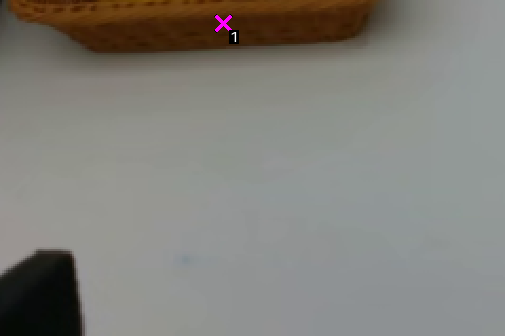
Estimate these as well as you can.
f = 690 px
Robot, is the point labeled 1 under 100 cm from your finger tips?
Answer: Yes
